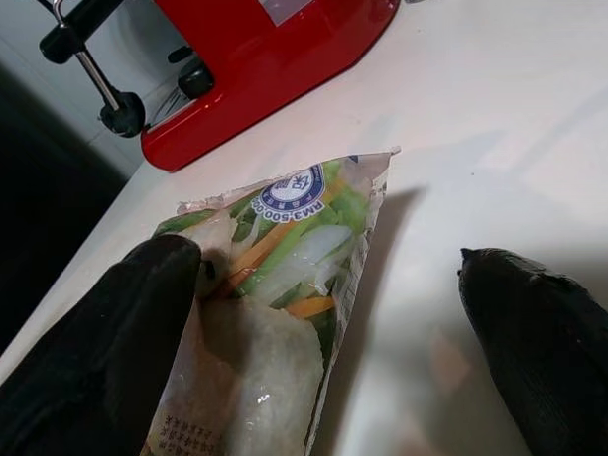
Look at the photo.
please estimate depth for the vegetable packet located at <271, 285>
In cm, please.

Estimated at 10.1 cm.

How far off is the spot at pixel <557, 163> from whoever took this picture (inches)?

Somewhere near 4.6 in.

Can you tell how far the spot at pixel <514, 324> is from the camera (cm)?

Roughly 7.7 cm.

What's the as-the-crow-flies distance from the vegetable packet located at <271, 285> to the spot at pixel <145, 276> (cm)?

Approximately 3.5 cm.

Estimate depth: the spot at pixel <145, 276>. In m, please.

Around 0.072 m.

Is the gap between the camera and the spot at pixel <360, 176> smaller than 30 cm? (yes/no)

Yes.

